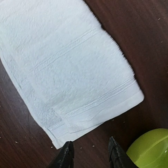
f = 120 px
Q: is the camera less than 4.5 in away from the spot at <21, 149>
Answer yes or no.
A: No
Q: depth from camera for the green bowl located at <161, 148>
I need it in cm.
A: 14.8 cm
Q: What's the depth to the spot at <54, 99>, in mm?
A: 144 mm
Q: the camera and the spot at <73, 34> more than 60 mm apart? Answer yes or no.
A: Yes
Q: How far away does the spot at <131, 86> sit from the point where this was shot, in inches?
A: 5.7 in
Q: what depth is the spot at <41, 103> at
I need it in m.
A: 0.144 m
